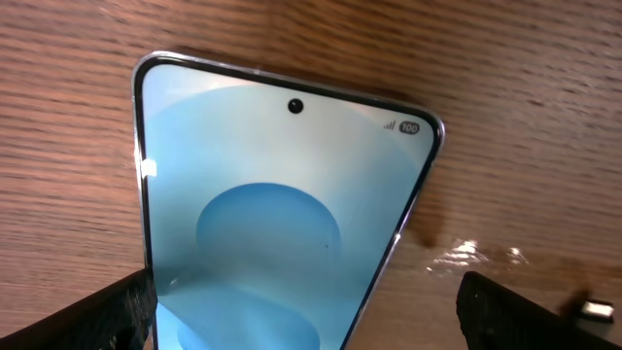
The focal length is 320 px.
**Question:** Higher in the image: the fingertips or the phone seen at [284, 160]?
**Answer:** the phone seen at [284, 160]

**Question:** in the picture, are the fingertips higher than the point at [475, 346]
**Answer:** yes

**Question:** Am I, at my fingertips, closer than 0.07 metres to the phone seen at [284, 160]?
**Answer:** yes

